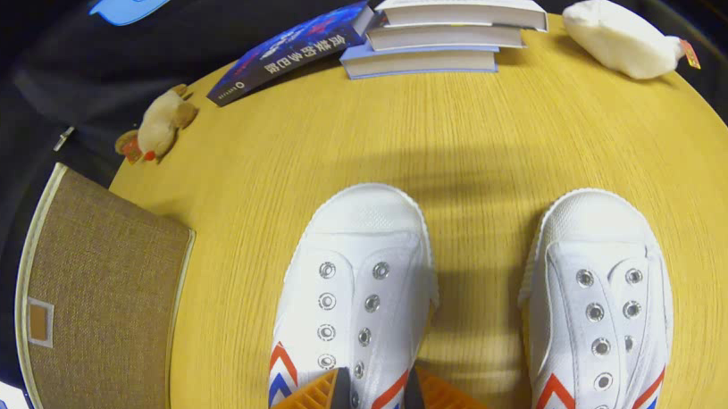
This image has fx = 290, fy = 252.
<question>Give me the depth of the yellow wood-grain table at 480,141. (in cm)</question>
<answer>around 21.0 centimetres</answer>
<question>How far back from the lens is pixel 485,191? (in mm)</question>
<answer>around 186 millimetres</answer>
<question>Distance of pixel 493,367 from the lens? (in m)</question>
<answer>around 0.126 metres</answer>
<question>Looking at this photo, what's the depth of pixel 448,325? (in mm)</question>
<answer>around 149 millimetres</answer>
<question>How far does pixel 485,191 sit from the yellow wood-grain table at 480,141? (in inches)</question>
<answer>around 2.1 inches</answer>
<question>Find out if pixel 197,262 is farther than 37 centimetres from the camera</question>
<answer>no</answer>
